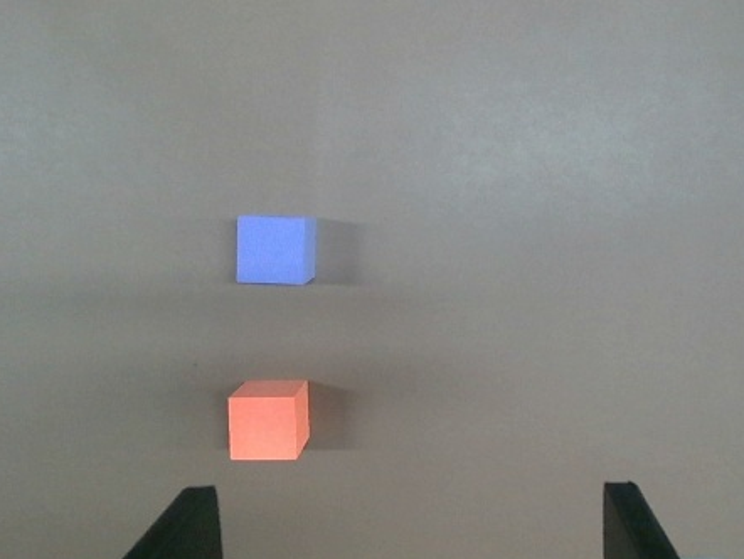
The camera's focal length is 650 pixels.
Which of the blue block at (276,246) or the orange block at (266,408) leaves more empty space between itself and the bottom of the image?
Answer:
The blue block
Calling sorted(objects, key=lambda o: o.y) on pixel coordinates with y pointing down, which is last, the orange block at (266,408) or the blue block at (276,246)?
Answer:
The orange block
